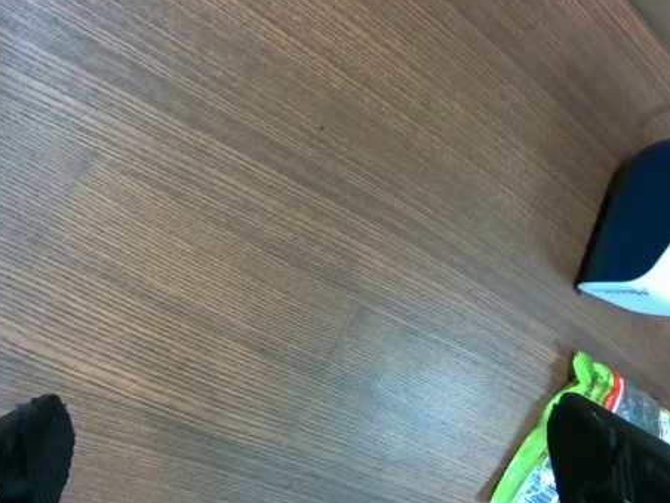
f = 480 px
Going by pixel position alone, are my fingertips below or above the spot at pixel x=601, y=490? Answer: above
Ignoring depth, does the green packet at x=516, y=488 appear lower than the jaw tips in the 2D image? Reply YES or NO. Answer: YES
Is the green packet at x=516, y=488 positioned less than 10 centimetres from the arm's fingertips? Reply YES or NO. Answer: NO
